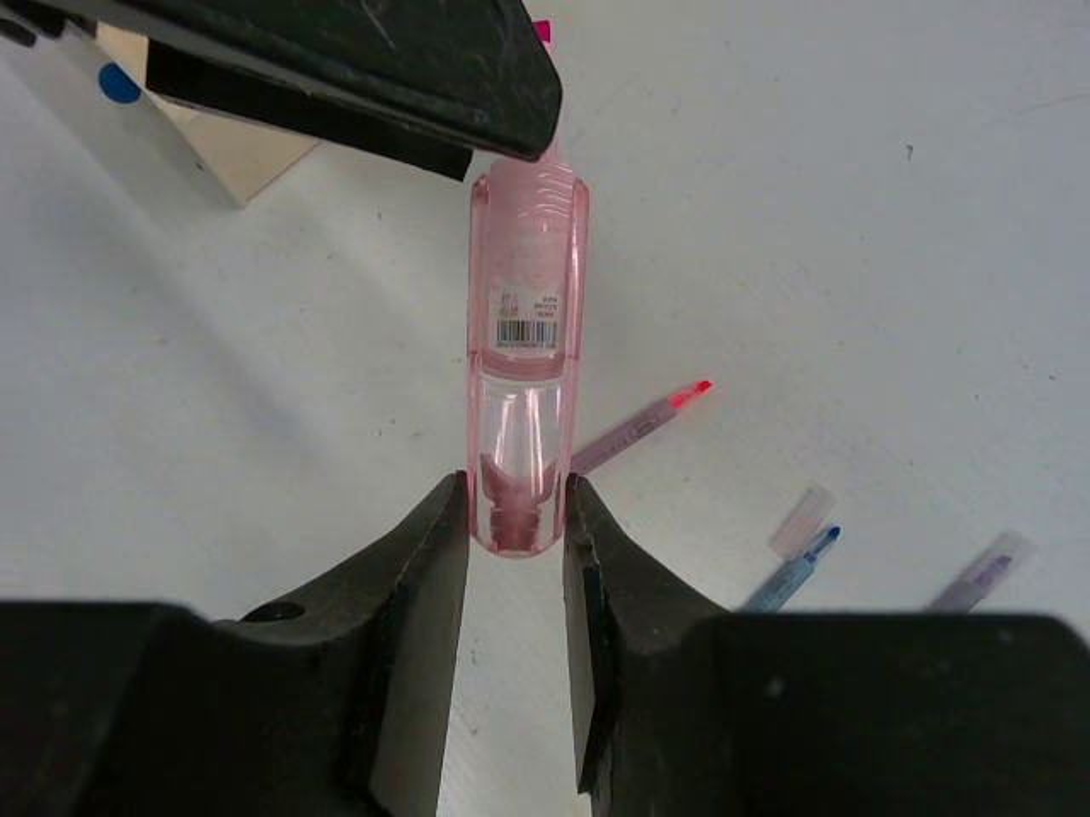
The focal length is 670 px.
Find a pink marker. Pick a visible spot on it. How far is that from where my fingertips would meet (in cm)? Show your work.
Where the fingertips would meet: pixel (517, 493), depth ≈ 14.9 cm
Pink marker: pixel (525, 273), depth ≈ 14.1 cm
Ahead = object depth − fingertip depth = 14.1 − 14.9 = -0.8 cm
Right of the fingertips ≈ 0.2 cm
Down from the fingertips ≈ -4.7 cm
Total distance = √(ahead² + right² + down²) = √((-0.8)² + 0.2² + (-4.7)²) = 4.8 cm
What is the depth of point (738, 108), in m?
0.392
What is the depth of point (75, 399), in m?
0.339
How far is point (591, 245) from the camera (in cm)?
36.8
